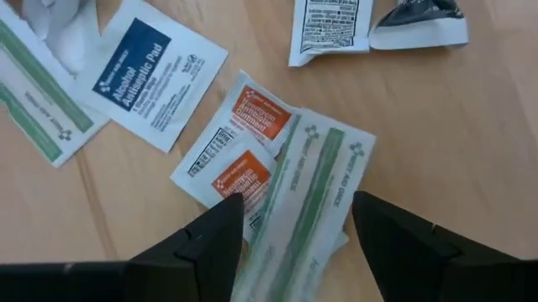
Suppose a check flags an error unless the green-striped strip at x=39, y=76 sits right of the gripper from the camera's view. Would the check pass?
Answer: no
One person says the green-striped strip is left of the white printed packet at x=145, y=80 in the camera view; another says right. Which word did the mistaken person use: left or right?
Answer: right
Would a leftward sideways sweep of the gripper, in the camera's view, be the direction that could clip the white printed packet at x=145, y=80?
Answer: yes
